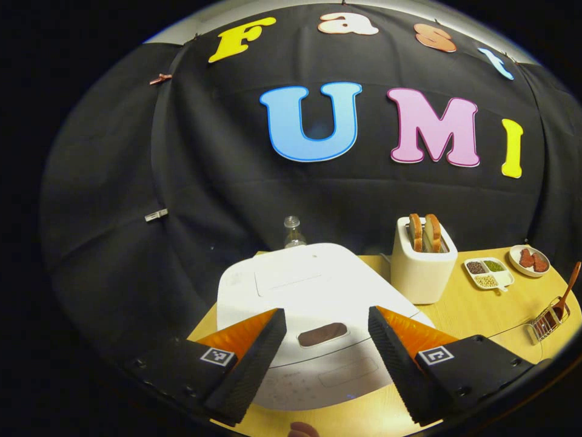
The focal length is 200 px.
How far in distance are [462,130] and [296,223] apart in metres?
0.65

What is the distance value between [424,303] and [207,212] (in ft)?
2.64

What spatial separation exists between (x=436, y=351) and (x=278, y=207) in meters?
0.64

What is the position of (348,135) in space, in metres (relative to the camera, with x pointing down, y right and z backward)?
(-0.289, 0.163, -0.519)

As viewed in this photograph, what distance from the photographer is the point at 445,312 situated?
0.27 m

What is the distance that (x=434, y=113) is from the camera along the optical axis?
404mm

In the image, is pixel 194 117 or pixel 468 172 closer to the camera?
pixel 468 172

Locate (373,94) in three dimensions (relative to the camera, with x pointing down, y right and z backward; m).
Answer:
(-0.440, 0.230, -0.444)

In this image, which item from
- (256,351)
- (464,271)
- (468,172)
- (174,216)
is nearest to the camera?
(256,351)

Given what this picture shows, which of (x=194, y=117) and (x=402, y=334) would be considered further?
(x=194, y=117)

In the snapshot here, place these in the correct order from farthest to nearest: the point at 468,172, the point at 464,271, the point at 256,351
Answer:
1. the point at 468,172
2. the point at 464,271
3. the point at 256,351

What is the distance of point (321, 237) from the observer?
675 mm

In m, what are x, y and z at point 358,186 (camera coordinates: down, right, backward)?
(-0.115, 0.208, -0.572)

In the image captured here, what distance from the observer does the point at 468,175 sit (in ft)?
1.43

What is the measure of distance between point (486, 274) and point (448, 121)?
0.56 metres

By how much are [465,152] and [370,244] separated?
0.52 m

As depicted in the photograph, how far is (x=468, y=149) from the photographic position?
403 millimetres

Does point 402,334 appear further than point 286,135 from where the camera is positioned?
No

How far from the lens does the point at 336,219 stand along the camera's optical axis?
24.95 inches

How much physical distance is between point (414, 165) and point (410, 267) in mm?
380

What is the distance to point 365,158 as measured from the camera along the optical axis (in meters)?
0.53

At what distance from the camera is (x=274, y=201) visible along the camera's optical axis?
0.66 metres

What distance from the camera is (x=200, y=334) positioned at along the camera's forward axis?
354 mm
